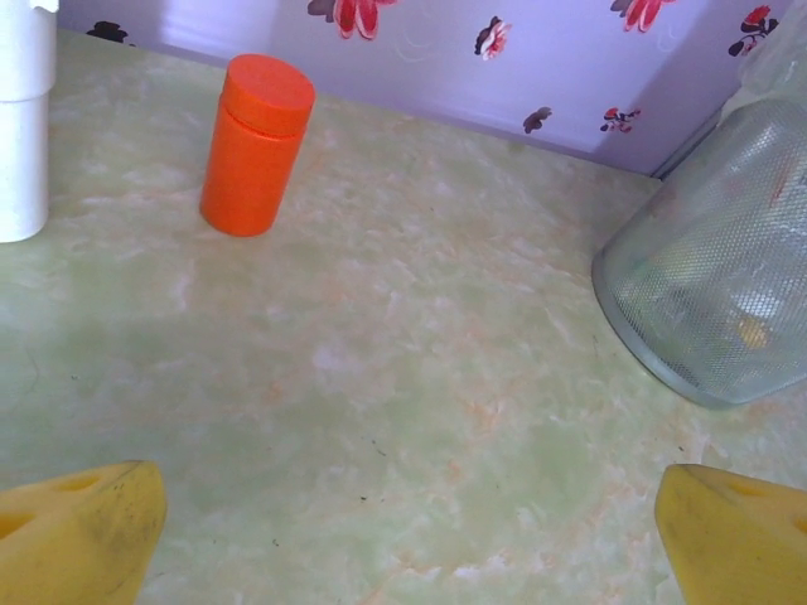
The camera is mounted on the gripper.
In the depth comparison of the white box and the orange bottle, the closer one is the white box.
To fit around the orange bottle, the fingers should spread 5.0 centimeters.
